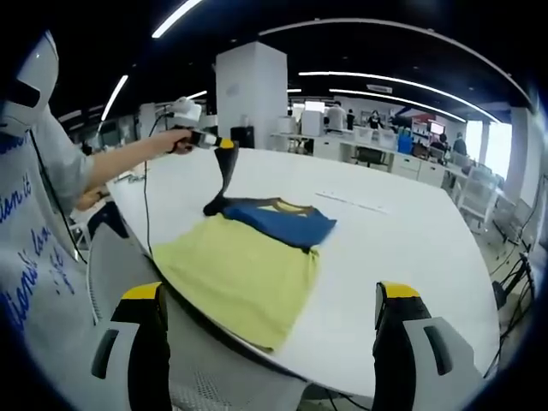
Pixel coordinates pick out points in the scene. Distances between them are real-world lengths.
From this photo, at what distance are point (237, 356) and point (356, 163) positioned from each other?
3.582 meters

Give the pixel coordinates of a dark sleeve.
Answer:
(224, 175)

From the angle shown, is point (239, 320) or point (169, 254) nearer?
point (239, 320)

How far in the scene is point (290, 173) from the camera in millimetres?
915

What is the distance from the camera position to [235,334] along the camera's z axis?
229mm

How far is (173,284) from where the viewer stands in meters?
0.308

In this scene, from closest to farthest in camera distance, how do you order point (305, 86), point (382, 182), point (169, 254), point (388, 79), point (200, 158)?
point (169, 254) < point (382, 182) < point (200, 158) < point (388, 79) < point (305, 86)

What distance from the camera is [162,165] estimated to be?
1213 mm

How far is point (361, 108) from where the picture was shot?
554.2 centimetres

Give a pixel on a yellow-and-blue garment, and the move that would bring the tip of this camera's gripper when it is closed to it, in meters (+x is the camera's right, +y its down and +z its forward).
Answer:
(248, 265), offset (-0.058, 0.071, 0.244)

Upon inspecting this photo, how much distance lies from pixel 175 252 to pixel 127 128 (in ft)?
21.451

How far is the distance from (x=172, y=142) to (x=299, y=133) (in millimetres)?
2675

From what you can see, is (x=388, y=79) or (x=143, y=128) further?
(x=143, y=128)

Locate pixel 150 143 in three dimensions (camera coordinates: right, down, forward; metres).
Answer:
(-0.274, -0.142, 0.329)

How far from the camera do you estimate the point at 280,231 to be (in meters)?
0.469

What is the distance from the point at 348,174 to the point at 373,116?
5.521 metres

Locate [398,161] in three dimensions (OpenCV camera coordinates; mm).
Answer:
(1668, -581, 1884)

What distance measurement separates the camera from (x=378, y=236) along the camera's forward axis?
439 millimetres

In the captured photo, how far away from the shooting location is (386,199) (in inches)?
25.59
